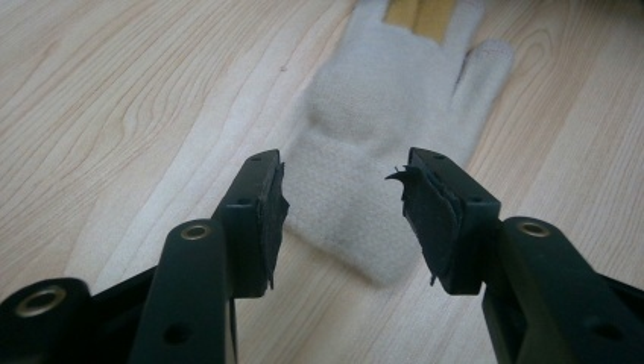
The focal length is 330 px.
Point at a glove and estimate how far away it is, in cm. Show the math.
Pixel: (401, 93)
Opposite edges: (311, 83), (465, 162)
Apparent span = sqrt((465 - 311)**2 + (162 - 83)**2) = 173 px
True span ~ 9.6 cm
Depth = focal length * true span / apparent span = 330 * 9.6 / 173 = 18.3 cm
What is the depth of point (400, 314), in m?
0.151
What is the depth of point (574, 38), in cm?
21.2
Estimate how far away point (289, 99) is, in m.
0.188
